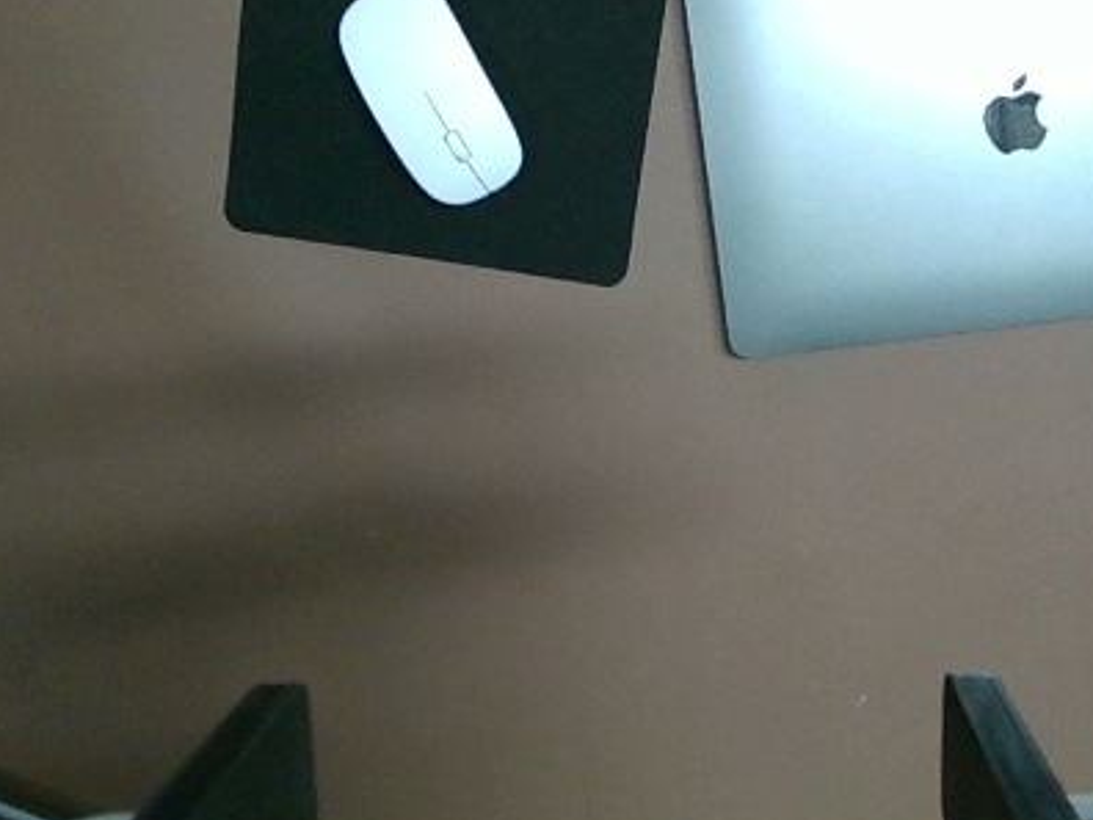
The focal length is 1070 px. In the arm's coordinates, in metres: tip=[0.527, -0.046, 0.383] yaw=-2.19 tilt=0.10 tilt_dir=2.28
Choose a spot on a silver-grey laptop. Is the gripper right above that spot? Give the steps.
Silver-grey laptop: pixel (997, 109)
Spot straight below the gripper: (699, 283)
Gap right in the picture ≈ 0.148 m
Gap up in the picture ≈ 0.086 m
Picture right, in the arm's axes = (cos(yaw), sin(yaw)) = (cos(-2.19), sin(-2.19)) = (-0.580, -0.814)
Picture up, in the arm's axes = (-sin(yaw), cos(yaw)) = (0.814, -0.580)
Move = gap right × picture right + gap up × picture up = 0.148 × (-0.580, -0.814) + 0.086 × (0.814, -0.580) = (-0.016, -0.170) m
New position = tip + move = (0.527, -0.046) + (-0.016, -0.170) = (0.511, -0.216) m
Distance to move = √((-0.016)² + (-0.170)²) = 0.171 m
Lined up (within 0.02 m)? 0.171 ≥ 0.02, so no
